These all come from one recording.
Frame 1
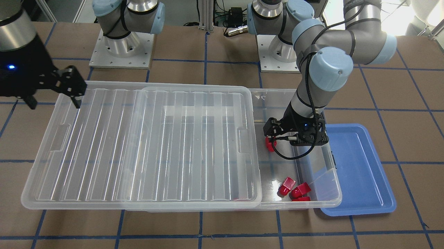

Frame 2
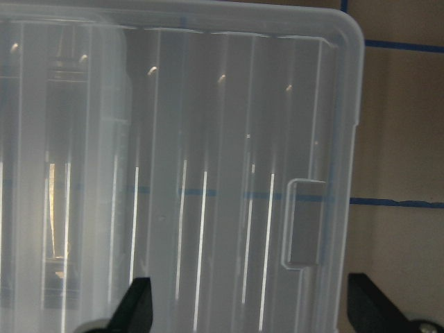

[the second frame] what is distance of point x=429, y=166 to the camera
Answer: About 50.1 centimetres.
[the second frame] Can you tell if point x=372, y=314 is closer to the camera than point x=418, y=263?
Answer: Yes.
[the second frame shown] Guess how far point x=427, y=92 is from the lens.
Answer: About 49.2 centimetres.
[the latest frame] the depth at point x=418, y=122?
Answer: About 49.5 centimetres.
